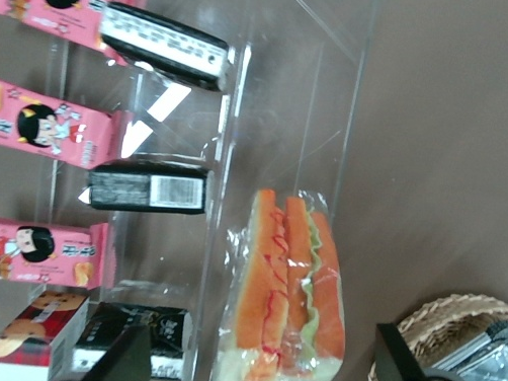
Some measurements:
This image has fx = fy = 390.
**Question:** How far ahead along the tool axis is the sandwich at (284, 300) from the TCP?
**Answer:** 2.3 cm

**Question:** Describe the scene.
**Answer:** Clear plastic trays sit on a brownish-grey surface, holding pink and black packages on the left and a plastic-wrapped hot dog bun with red and green toppings. A red and white package is at the lower left. Part of a woven basket with some items inside shows at the lower right, and dark gripper parts appear along the bottom edge.

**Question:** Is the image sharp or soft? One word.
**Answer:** Soft

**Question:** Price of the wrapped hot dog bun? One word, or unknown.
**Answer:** Unknown

